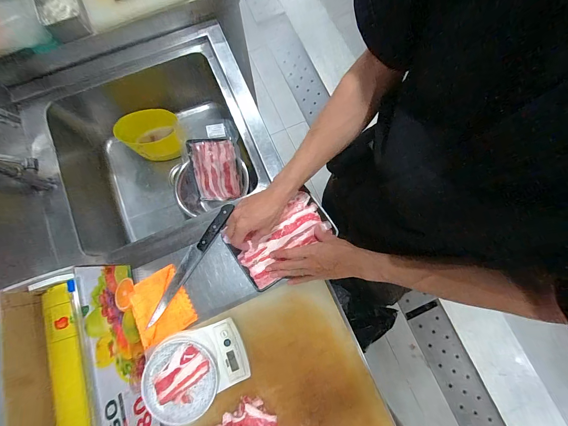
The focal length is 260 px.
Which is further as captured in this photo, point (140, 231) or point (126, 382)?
point (140, 231)

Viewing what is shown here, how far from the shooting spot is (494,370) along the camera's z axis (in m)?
1.258

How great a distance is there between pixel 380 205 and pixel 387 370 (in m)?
1.142

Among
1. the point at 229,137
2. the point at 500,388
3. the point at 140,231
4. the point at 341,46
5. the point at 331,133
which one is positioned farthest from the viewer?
the point at 341,46

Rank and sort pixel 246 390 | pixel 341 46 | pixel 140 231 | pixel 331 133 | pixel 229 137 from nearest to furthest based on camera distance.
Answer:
pixel 331 133 < pixel 246 390 < pixel 229 137 < pixel 140 231 < pixel 341 46

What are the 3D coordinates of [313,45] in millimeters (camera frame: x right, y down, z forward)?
(186, -1066, 1648)

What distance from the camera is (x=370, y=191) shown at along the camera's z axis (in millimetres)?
462

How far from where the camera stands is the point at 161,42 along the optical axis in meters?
0.789

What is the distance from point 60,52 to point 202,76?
38.5cm

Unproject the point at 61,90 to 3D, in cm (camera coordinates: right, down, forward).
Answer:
(-65.5, -36.1, 76.7)

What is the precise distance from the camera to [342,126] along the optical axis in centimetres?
42.8

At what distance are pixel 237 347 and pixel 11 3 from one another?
43.85 inches

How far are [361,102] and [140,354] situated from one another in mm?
626

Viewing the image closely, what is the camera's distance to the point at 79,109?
0.813 metres

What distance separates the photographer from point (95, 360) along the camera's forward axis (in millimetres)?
437

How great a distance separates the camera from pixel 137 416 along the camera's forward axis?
47.0 centimetres

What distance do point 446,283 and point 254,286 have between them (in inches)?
14.04

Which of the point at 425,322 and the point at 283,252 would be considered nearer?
the point at 283,252

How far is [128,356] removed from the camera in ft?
1.627

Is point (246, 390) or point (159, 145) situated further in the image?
point (159, 145)

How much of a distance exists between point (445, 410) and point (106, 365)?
1470mm

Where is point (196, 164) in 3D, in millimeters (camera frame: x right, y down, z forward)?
(-296, -165, 877)

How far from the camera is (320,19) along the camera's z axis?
1653mm
